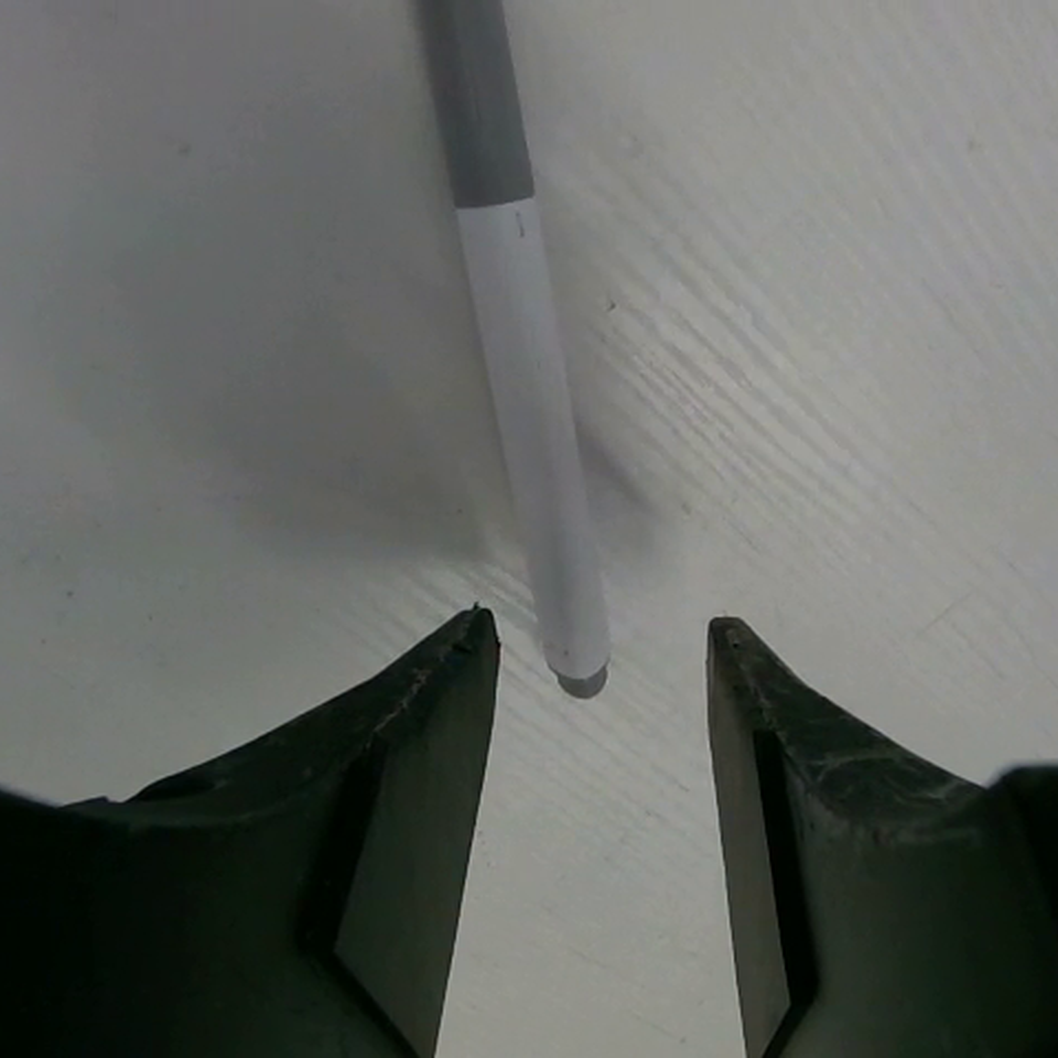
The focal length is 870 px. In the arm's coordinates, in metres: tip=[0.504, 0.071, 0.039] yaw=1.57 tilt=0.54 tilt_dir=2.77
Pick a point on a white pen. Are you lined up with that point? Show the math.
White pen: at (466, 34)
Where the gripper would land: (582, 591)
Offset right in the image ≈ -0.015 m
Offset up in the image ≈ 0.093 m
Image right, in the arm's axes = (cos(yaw), sin(yaw)) = (cos(1.57), sin(1.57)) = (0.001, 1.000)
Image up, in the arm's axes = (-sin(yaw), cos(yaw)) = (-1.000, 0.001)
Move = offset right · image right + offset up · image up = -0.015 · (0.001, 1.000) + 0.093 · (-1.000, 0.001) = (-0.093, -0.015) m
New position = tip + move = (0.504, 0.071) + (-0.093, -0.015) = (0.411, 0.056) m
Length of the move = √((-0.093)² + (-0.015)²) = 0.094 m
Lined up (within 0.02 m)? 0.094 ≥ 0.02, so no
